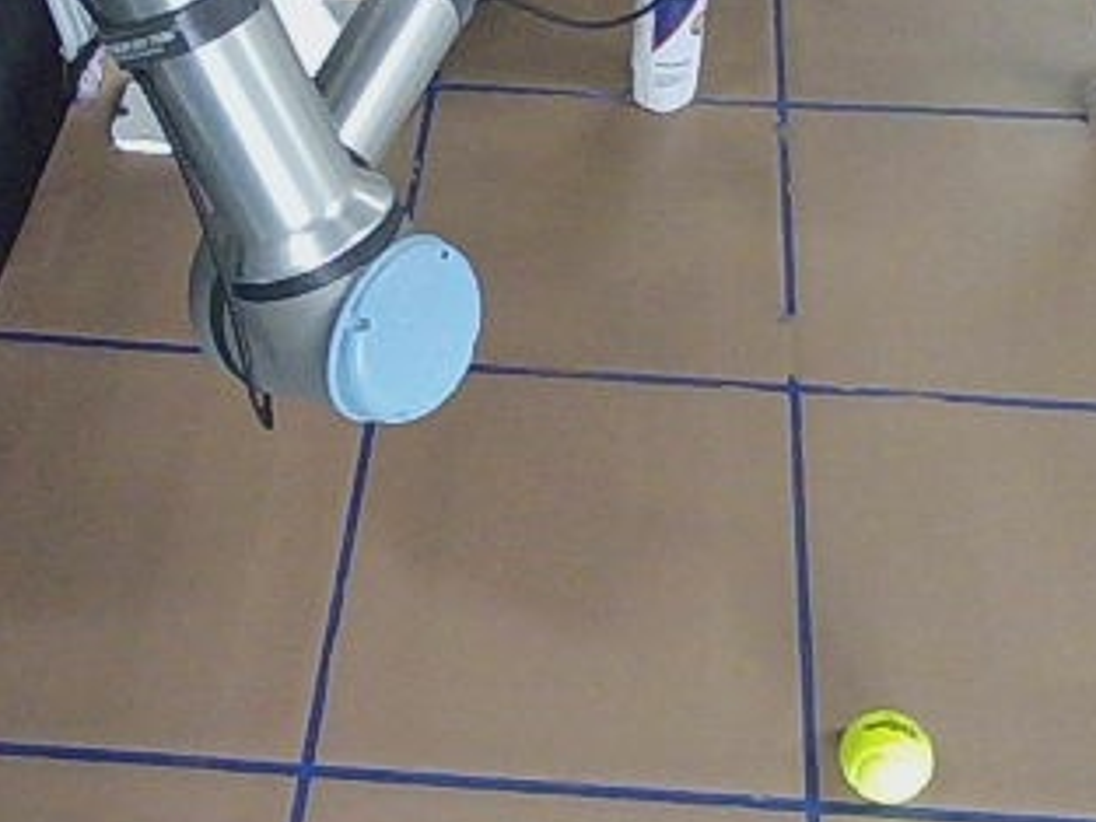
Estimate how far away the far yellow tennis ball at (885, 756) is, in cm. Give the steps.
Actual span ~ 6.8 cm
Opposite edges: (853, 724), (917, 789)
Span in the image = sqrt((917 - 853)**2 + (789 - 724)**2) = 91 px
Focal length ~ 1290 px
Depth = focal length * actual span / span in the image = 1290 * 6.8 / 91 = 96.4 cm
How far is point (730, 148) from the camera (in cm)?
142.1
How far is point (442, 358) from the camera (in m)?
0.806
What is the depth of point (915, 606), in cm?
110.3
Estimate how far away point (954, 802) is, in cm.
100.5
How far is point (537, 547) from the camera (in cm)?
113.2
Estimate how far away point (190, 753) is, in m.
1.030
